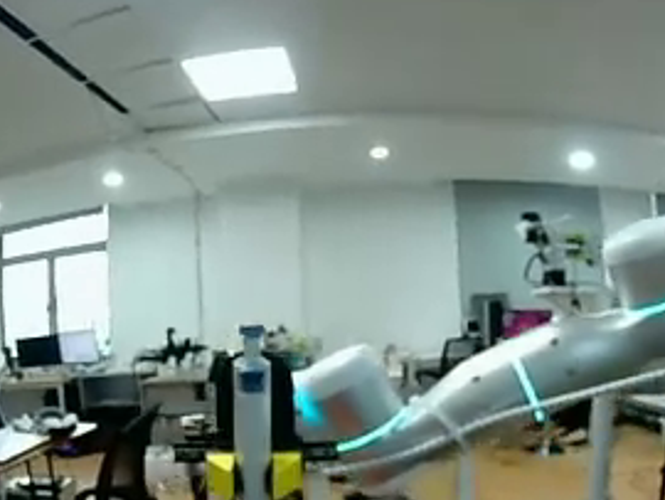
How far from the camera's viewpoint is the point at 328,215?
5.32 metres

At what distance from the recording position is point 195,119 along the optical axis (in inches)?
145.32

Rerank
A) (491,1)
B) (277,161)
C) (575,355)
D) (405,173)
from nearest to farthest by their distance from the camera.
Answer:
(575,355), (491,1), (277,161), (405,173)

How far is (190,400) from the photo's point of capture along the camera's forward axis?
373.2cm

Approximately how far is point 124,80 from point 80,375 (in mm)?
3226

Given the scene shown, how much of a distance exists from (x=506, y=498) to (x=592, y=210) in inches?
141.95

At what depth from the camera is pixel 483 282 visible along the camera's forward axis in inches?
204.58

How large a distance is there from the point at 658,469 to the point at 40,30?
468.3cm

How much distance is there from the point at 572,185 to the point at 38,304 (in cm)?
610.1

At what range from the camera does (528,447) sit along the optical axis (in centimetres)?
402.3

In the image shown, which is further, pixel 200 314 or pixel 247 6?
pixel 200 314

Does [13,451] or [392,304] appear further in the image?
[392,304]

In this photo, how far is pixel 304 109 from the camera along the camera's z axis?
12.325 feet

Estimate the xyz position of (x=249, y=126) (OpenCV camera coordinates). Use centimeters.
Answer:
(-59.2, -91.8, 373.7)

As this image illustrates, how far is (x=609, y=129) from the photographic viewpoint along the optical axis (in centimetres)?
371.6

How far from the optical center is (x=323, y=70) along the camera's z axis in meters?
3.12

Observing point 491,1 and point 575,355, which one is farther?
point 491,1

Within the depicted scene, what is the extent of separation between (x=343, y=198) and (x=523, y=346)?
4834mm

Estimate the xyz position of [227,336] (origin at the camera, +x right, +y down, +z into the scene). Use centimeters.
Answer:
(-103.8, 83.3, 507.1)

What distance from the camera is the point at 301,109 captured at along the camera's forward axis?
12.321ft

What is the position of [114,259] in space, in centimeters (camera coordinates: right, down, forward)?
(-234.6, 1.5, 535.2)

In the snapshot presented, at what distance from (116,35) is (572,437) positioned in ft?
14.64

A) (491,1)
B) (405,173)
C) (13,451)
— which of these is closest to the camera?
(13,451)
